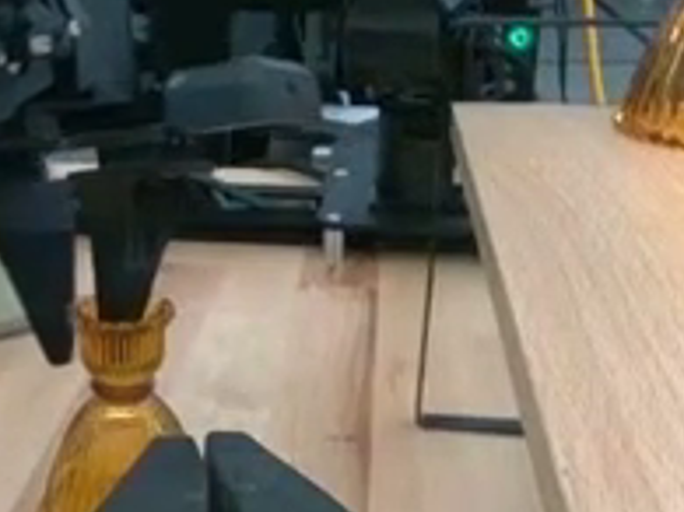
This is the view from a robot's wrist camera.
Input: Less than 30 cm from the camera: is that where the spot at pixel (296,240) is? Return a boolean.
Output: False
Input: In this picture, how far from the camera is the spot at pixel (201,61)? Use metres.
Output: The camera is 1.235 m from the spot at pixel (201,61).
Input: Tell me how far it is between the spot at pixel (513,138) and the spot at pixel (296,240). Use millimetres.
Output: That's roughly 353 mm.
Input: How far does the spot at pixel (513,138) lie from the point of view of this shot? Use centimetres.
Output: Roughly 43.0 cm from the viewpoint.
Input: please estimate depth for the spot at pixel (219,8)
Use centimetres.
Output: 121.0 cm, roughly.
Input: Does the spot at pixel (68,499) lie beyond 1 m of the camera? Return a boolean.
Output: False
